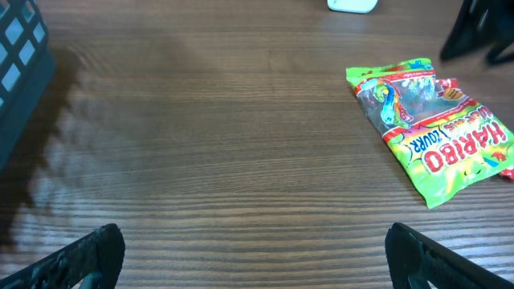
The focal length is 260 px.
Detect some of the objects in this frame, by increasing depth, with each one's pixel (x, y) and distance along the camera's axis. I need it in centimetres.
1. dark teal plastic basket: [26, 67], 25.3 cm
2. green candy bag: [446, 141], 28.3 cm

